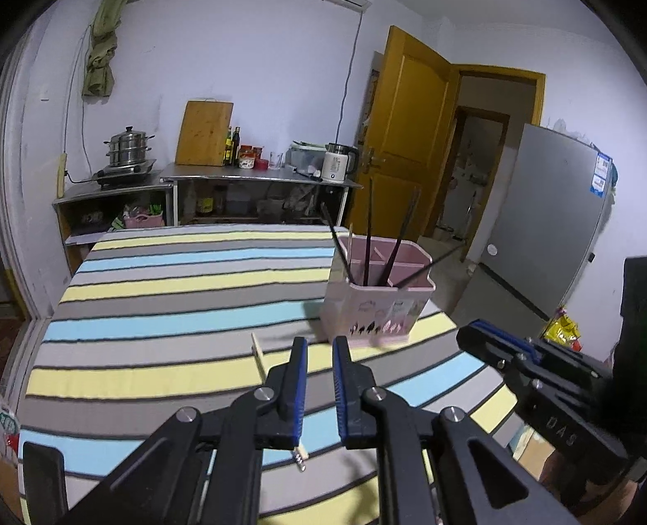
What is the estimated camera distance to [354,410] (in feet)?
0.23

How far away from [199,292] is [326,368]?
0.831 ft

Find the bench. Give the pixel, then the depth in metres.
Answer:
[165, 300], 0.363 metres

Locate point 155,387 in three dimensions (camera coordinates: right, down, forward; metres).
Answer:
(-0.202, 0.147, 0.230)

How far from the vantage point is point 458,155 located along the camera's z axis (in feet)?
10.14

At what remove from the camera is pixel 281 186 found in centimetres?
169.6

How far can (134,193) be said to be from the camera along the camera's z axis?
1061 mm

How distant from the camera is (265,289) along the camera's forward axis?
17.78 inches

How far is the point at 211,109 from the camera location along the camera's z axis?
127.8 centimetres

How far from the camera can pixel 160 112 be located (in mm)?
1162

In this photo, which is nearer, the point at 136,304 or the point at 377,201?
the point at 136,304

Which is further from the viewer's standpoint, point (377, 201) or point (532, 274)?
point (377, 201)

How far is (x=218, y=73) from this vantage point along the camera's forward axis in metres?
1.20

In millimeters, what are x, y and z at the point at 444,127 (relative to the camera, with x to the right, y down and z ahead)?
(988, -1118, 1706)

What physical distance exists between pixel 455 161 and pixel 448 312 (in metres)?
2.40

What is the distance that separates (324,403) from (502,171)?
3.11 m

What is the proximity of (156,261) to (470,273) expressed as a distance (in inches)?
113.51

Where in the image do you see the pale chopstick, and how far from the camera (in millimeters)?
(259,356), 315 millimeters

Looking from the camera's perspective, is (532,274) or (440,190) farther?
(440,190)
